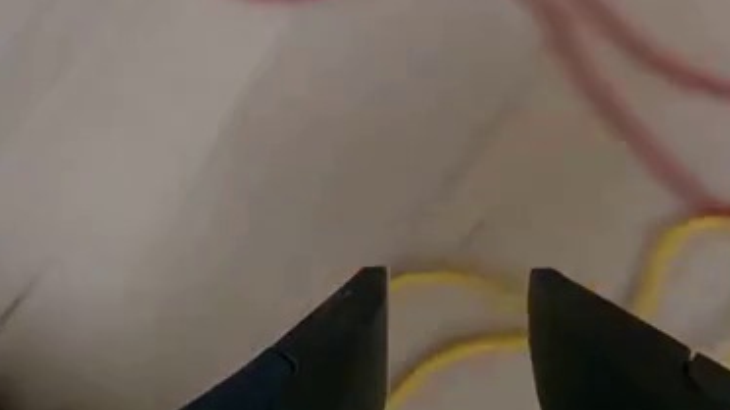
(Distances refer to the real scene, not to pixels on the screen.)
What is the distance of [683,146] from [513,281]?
0.045 m

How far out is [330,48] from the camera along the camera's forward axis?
0.130 m

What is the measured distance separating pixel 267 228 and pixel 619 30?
84 mm

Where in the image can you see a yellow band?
[689, 289]

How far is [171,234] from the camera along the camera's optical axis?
144 millimetres

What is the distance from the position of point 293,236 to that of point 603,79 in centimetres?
7.3

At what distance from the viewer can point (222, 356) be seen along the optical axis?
0.150 meters

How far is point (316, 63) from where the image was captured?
0.131 metres

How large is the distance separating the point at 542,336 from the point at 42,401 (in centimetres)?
12.7

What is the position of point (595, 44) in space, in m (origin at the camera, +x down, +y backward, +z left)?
(-0.032, -0.124, -0.046)

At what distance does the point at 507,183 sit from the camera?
133mm

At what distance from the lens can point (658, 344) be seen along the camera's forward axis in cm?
7.5

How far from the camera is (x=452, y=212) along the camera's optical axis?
13.5 centimetres

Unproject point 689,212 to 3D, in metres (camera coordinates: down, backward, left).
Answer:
(0.002, -0.129, -0.067)

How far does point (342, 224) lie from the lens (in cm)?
13.9
